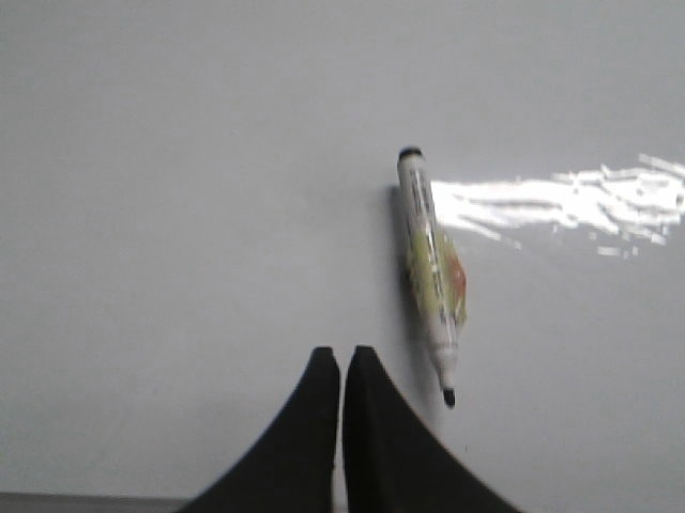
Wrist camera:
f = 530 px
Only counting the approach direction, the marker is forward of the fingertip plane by 5.4 inches.
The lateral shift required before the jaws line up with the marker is 1.9 inches to the right.
